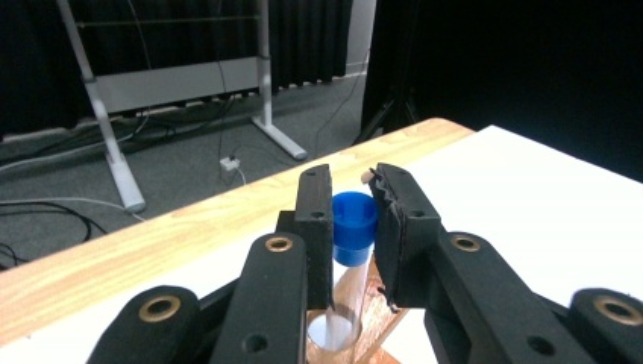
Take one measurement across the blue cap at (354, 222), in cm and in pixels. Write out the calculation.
Real size ≈ 2.0 cm
Edge pixels: (354, 193), (354, 266)
Size in pixels = 266 − 193 = 73 px
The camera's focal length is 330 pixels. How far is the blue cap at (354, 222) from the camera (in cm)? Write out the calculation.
Distance = focal length × real size ÷ size in pixels = 330 × 2.0 ÷ 73 = 9.0 cm
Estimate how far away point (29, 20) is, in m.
1.400
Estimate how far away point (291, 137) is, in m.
1.757
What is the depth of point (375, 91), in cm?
143.4
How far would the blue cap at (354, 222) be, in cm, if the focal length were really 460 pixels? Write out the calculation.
Distance = focal length × real size ÷ size in pixels = 460 × 2.0 ÷ 73 = 12.6 cm
